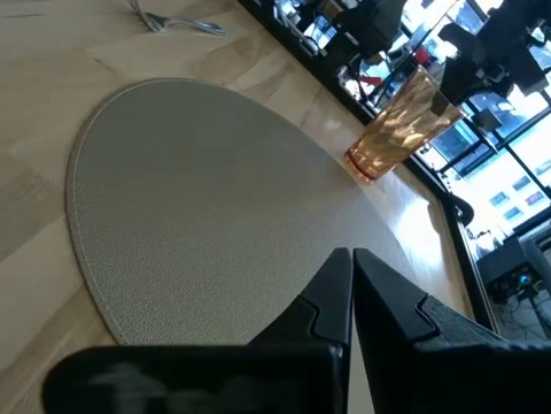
Q: Wedging a spacer between the amber cup @ (419,114) and the silver utensil @ (156,22), should it be placed just right or left of the silver utensil @ (156,22) in the image?
A: Right.
Q: Looking through the camera, which side of the amber cup @ (419,114) does the silver utensil @ (156,22) not sit on, right or left?
A: Right.
